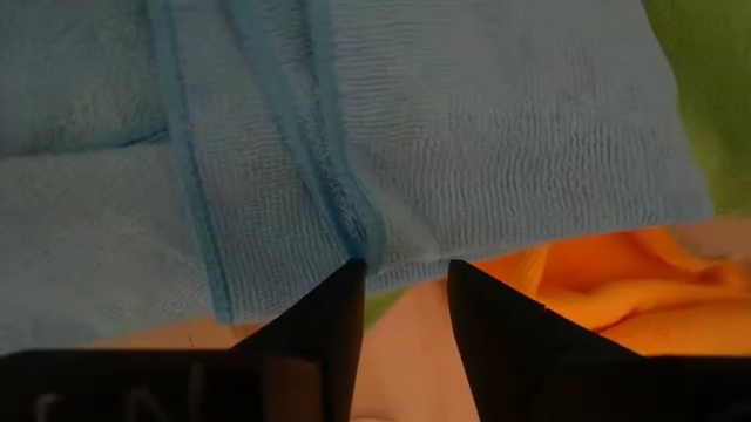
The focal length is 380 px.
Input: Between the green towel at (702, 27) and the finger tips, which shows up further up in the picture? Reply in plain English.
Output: In the picture, the green towel at (702, 27) appears further up.
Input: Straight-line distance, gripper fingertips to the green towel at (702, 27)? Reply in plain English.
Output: 14.4 centimeters away.
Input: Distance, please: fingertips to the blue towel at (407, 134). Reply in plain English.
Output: Close to 4.1 centimeters.
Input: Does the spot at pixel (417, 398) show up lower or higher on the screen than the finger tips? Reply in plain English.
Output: The spot at pixel (417, 398) is lower in the photo.
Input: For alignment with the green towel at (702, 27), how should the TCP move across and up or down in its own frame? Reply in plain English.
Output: The gripper should go 11.0 centimeters right and 7.3 centimeters up.
